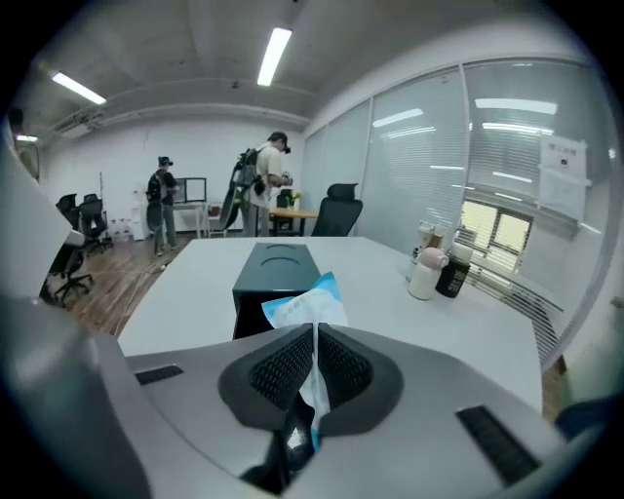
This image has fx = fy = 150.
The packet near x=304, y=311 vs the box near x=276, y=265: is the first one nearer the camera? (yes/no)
yes

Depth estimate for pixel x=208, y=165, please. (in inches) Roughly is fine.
97 inches

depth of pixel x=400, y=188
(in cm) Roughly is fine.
124 centimetres

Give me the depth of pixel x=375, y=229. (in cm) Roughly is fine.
154 centimetres

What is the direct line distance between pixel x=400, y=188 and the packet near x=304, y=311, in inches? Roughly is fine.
60 inches

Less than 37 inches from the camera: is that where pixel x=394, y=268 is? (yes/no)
yes

